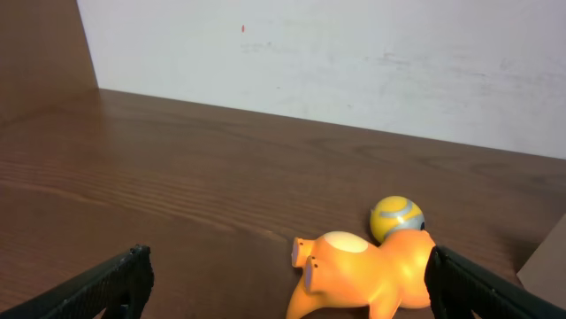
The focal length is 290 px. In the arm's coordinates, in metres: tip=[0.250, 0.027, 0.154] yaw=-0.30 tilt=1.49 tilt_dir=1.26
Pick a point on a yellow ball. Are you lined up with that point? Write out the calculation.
Yellow ball: pixel (398, 215)
Spot straight below the gripper: below the image
Offset right in the image: about 0.131 m
Offset up in the image: about 0.163 m
Image right, in the arm's axes = (cos(yaw), sin(yaw)) = (cos(-0.30), sin(-0.30)) = (0.955, -0.296)
Image up, in the arm's axes = (-sin(yaw), cos(yaw)) = (0.296, 0.955)
Move = offset right * image right + offset up * image up = 0.131 * (0.955, -0.296) + 0.163 * (0.296, 0.955) = (0.173, 0.117) m
New position = tip + move = (0.250, 0.027) + (0.173, 0.117) = (0.423, 0.144) m
Length of the move = sqrt(0.173^2 + 0.117^2) = 0.209 m
Lined up (within 0.02 m)? 0.209 >= 0.02, so no
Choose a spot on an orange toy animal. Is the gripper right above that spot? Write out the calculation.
Orange toy animal: pixel (358, 275)
Spot straight below the gripper: below the image
Offset right in the image: about 0.068 m
Offset up in the image: about 0.079 m
Image right, in the arm's axes = (cos(yaw), sin(yaw)) = (cos(-0.30), sin(-0.30)) = (0.955, -0.296)
Image up, in the arm's axes = (-sin(yaw), cos(yaw)) = (0.296, 0.955)
Move = offset right * image right + offset up * image up = 0.068 * (0.955, -0.296) + 0.079 * (0.296, 0.955) = (0.088, 0.055) m
New position = tip + move = (0.250, 0.027) + (0.088, 0.055) = (0.338, 0.082) m
Length of the move = sqrt(0.088^2 + 0.055^2) = 0.104 m
Lined up (within 0.02 m)? 0.104 >= 0.02, so no
